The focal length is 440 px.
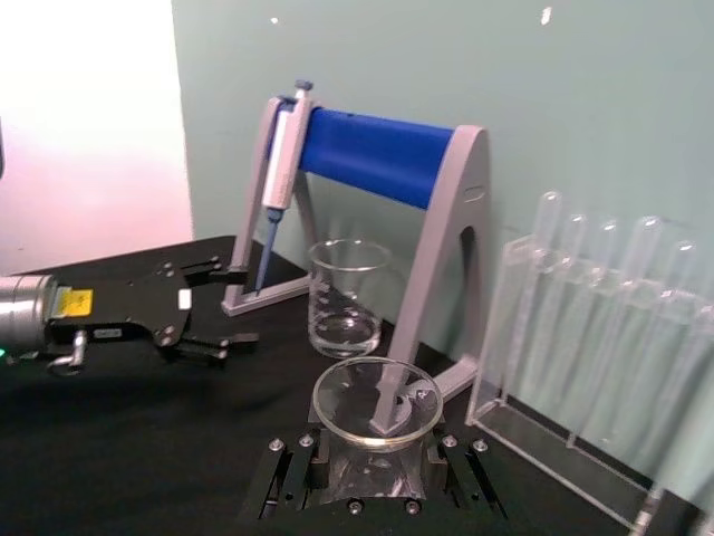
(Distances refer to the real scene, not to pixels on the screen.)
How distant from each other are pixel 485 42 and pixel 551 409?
36.3 cm

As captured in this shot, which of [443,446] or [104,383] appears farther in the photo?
[104,383]

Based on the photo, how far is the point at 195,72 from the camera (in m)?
0.892

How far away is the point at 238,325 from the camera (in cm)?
56.5

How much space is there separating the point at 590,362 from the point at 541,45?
0.283 metres

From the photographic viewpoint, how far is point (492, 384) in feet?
1.425

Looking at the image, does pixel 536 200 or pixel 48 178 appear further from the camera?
pixel 48 178

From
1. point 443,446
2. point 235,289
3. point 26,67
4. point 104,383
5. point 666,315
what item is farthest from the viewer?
point 26,67

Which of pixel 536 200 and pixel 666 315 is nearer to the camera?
pixel 666 315

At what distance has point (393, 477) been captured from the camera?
139 millimetres

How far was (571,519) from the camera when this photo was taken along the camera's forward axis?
33.8 centimetres

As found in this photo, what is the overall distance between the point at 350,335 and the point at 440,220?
0.673 feet

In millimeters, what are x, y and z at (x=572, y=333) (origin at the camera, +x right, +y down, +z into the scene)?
(202, 60, 405)

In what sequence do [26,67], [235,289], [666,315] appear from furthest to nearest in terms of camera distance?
[26,67]
[235,289]
[666,315]

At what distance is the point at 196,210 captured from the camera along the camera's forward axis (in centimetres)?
106.5

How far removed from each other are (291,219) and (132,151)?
0.483 m

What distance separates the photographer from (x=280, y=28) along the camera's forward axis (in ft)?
2.116

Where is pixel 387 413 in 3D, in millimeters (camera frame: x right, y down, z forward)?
(13, 55, 165)

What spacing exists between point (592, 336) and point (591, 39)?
0.813 ft

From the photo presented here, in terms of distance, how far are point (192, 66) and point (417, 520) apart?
992mm

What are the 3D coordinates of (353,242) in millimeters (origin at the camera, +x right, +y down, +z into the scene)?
(-1, -32, 546)

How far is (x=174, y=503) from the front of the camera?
32.9 centimetres

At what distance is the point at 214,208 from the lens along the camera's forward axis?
3.211 feet
